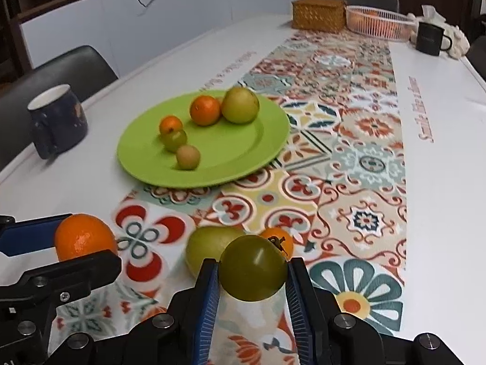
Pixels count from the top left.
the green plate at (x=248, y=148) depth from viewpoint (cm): 33.8
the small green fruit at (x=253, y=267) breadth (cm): 2.7
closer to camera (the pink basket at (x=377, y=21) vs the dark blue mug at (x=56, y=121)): dark blue mug
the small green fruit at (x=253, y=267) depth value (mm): 104
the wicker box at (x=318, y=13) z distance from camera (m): 0.772
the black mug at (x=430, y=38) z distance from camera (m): 0.654
